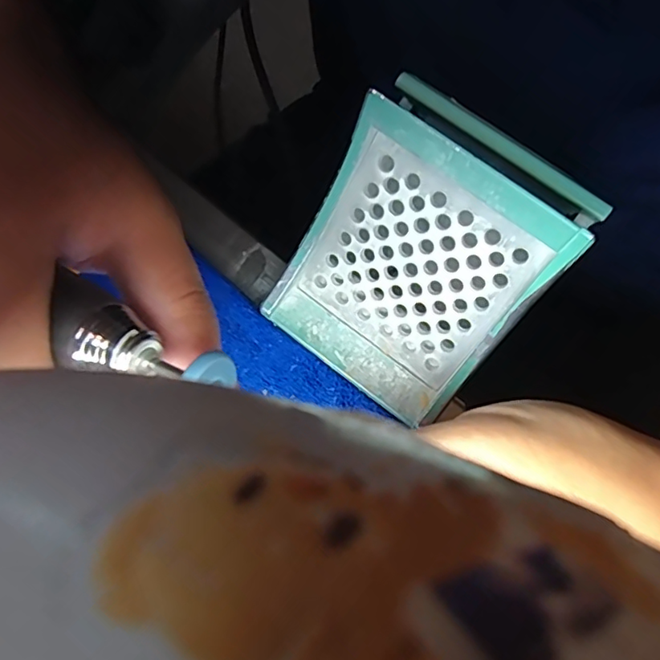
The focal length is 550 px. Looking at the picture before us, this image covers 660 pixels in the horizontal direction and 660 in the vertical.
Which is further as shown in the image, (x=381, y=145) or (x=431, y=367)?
(x=431, y=367)

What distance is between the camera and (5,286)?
0.11 m

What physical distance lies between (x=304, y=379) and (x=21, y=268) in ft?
0.36

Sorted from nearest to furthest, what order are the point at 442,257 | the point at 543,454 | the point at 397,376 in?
the point at 543,454
the point at 442,257
the point at 397,376

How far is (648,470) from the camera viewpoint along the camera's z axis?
0.405 feet

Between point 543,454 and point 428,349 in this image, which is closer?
point 543,454

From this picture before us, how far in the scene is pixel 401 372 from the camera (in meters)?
0.20

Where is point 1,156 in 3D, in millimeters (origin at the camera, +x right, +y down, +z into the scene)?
(-68, -36, 115)

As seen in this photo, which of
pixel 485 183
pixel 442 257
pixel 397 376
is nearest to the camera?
pixel 485 183

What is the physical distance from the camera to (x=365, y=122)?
163 millimetres

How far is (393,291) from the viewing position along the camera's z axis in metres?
0.19

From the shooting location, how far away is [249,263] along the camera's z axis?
220 mm

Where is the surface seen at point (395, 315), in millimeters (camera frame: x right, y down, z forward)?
(23, -5, 195)

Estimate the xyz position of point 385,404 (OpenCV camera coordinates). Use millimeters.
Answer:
(20, 27, 198)

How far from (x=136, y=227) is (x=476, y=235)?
99mm

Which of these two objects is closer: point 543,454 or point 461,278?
point 543,454

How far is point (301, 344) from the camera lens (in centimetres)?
20.4

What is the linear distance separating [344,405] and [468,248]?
0.232ft

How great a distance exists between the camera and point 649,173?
23.0cm

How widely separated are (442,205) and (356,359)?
63mm

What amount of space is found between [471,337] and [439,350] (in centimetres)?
1.3

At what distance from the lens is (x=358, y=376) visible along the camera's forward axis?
0.656 ft

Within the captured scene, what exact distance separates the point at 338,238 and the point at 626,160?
130 mm
